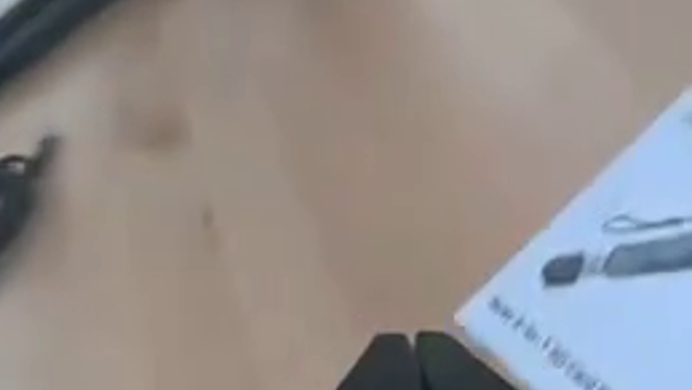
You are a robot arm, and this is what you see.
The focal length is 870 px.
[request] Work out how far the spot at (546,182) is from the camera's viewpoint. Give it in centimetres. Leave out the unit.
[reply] 33.3
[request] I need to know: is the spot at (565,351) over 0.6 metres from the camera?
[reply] No.
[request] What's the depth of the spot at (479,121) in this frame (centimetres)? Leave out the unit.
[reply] 37.3
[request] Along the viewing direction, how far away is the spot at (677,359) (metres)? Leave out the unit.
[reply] 0.246
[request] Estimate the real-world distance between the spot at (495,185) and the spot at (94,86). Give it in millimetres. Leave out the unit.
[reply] 338
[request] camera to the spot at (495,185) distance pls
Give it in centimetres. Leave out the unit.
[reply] 34.5
